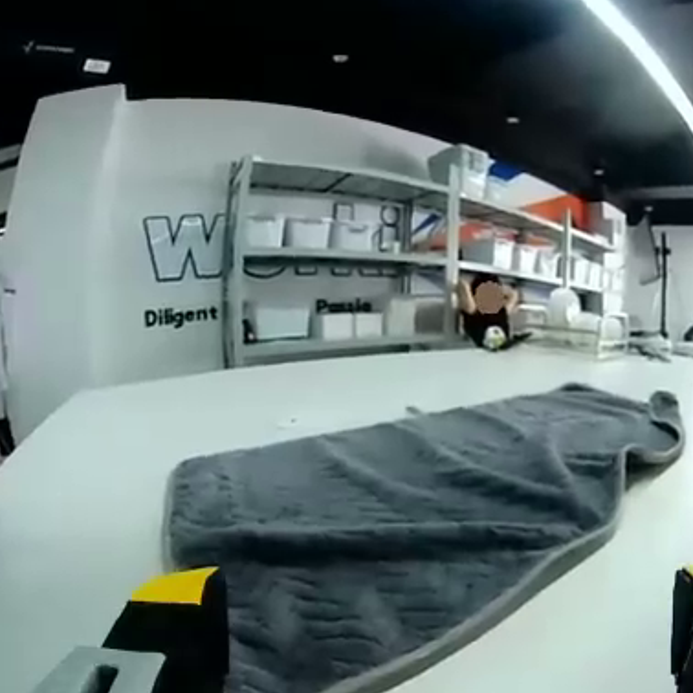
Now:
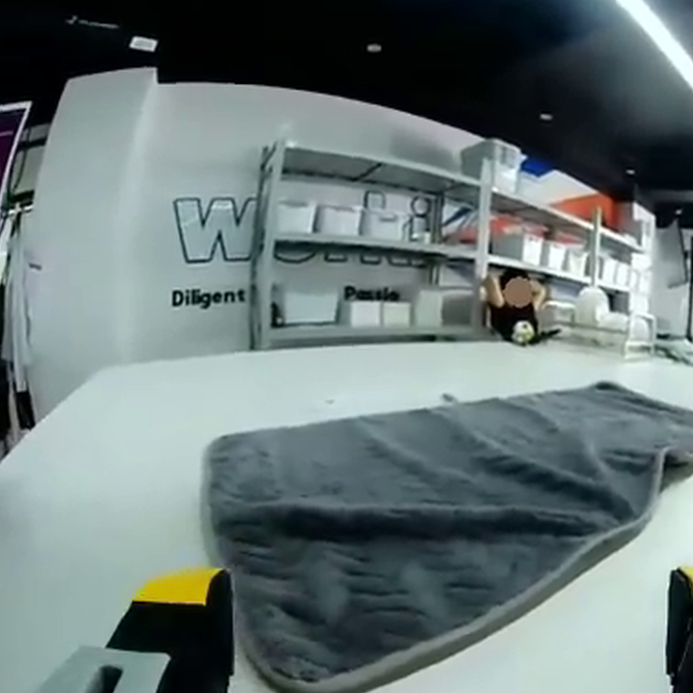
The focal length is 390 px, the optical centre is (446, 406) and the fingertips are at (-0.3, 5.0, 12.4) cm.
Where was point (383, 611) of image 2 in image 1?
[333, 638]
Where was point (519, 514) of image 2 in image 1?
[478, 530]
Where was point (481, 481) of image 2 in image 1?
[441, 496]
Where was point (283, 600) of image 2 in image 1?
[236, 629]
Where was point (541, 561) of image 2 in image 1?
[500, 579]
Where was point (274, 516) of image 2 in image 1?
[230, 542]
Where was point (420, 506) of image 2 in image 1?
[376, 526]
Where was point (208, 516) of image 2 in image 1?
[168, 544]
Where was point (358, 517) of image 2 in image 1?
[313, 541]
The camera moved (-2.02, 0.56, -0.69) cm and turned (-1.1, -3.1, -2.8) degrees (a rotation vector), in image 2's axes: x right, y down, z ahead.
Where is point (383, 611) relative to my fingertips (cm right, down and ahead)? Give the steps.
Match in image 1: (333, 638)
Lens distortion: too large to triangulate
Depth: about 17.4 cm
Right of the camera: about -3.2 cm
Down from the camera: about 10.3 cm
From the fingertips = (right, down, depth) - fingertips = (-3.2, 10.3, 17.4) - (-0.3, 5.0, 12.4) = (-2.9, 5.3, 5.0) cm
Is that point where the fingertips would close? no
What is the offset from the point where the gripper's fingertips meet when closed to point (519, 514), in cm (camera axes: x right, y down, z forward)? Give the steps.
Match in image 1: (478, 530)
Lens distortion: too large to triangulate
Depth: about 26.3 cm
Right of the camera: about 5.1 cm
Down from the camera: about 7.5 cm
From the fingertips = (right, down, depth) - fingertips = (5.1, 7.5, 26.3) - (-0.3, 5.0, 12.4) = (5.4, 2.5, 13.9) cm
Is that point where the fingertips would close? no
